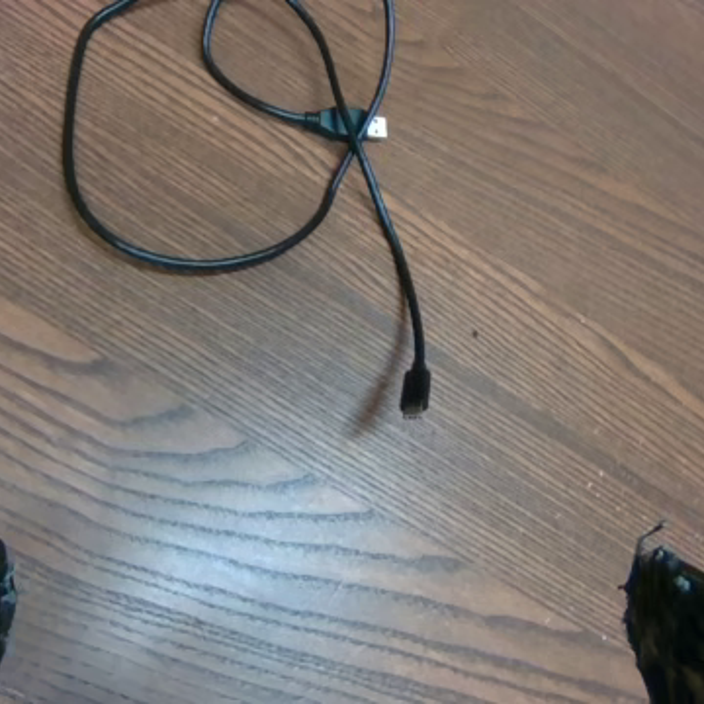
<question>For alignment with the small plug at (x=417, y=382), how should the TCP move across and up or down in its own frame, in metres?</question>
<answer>0.039 metres right / 0.064 metres down.</answer>
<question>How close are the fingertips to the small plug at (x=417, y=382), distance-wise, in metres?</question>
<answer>0.194 metres.</answer>
